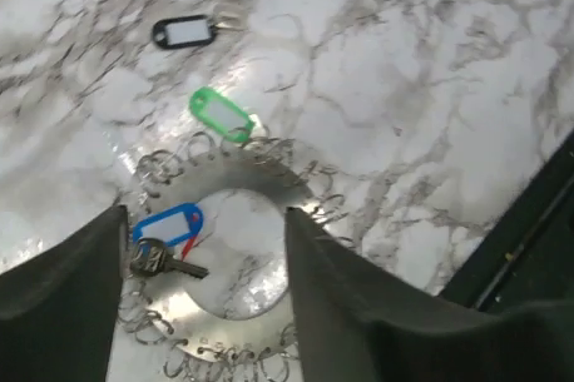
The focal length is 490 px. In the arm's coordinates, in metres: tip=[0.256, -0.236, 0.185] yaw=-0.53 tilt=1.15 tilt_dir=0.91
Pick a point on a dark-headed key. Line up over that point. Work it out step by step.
Dark-headed key: pixel (154, 258)
Going straight down, the gripper lands at: (144, 252)
Offset right in the image: about 0.006 m
Offset up in the image: about -0.003 m
Image right, in the arm's axes = (cos(yaw), sin(yaw)) = (cos(-0.53), sin(-0.53)) = (0.863, -0.506)
Image up, in the arm's axes = (-sin(yaw), cos(yaw)) = (0.506, 0.863)
Move = offset right * image right + offset up * image up = 0.006 * (0.863, -0.506) + (-0.003) * (0.506, 0.863) = (0.004, -0.006) m
Target = tip + move = (0.256, -0.236) + (0.004, -0.006) = (0.260, -0.242) m
Length of the move = sqrt(0.004^2 + (-0.006)^2) = 0.007 m
Lined up before the move (within 0.02 m)? 0.007 < 0.02, so yes
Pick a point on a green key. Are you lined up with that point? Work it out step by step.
Green key: pixel (216, 110)
Going straight down, the gripper lands at: (144, 252)
Offset right in the image: about 0.046 m
Offset up in the image: about 0.099 m
Image right, in the arm's axes = (cos(yaw), sin(yaw)) = (cos(-0.53), sin(-0.53)) = (0.863, -0.506)
Image up, in the arm's axes = (-sin(yaw), cos(yaw)) = (0.506, 0.863)
Move = offset right * image right + offset up * image up = 0.046 * (0.863, -0.506) + 0.099 * (0.506, 0.863) = (0.090, 0.062) m
Target = tip + move = (0.256, -0.236) + (0.090, 0.062) = (0.346, -0.174) m
Length of the move = sqrt(0.090^2 + 0.062^2) = 0.109 m
Lined up (within 0.02 m)? 0.109 >= 0.02, so no
